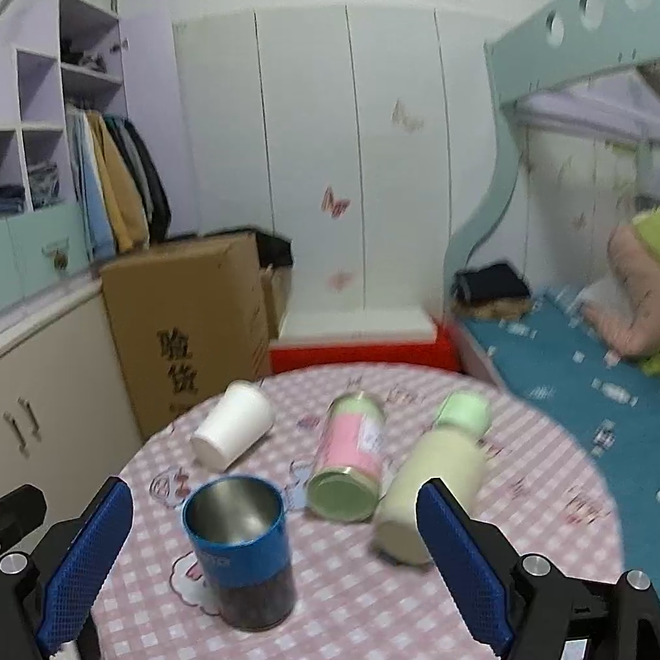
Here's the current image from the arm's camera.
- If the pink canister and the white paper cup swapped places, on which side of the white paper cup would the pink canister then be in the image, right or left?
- Left.
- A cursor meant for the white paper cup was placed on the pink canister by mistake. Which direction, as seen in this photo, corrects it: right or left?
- Left.
